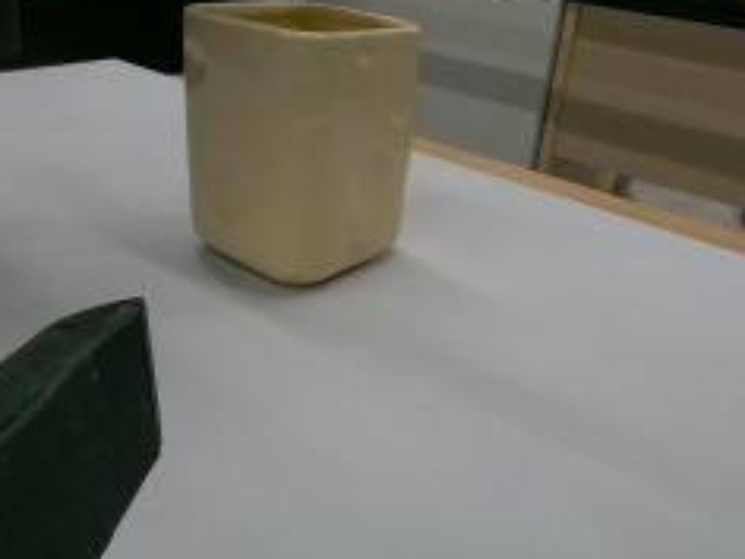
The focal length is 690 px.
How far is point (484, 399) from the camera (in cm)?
24.8
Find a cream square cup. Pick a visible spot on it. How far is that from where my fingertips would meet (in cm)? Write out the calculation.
Where the fingertips would meet: pixel (457, 323), depth: about 11.2 cm
Cream square cup: pixel (298, 67), depth: about 25.3 cm
Forward = object depth - fingertip depth = 25.3 - 11.2 = 14.1 cm
Right of the fingertips: about -4.7 cm
Down from the fingertips: about -8.6 cm
Straight-line distance = sqrt(forward^2 + right^2 + down^2) = sqrt(14.1^2 + (-4.7)^2 + (-8.6)^2) = 17.2 cm
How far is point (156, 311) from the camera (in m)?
0.280
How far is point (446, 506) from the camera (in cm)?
20.0
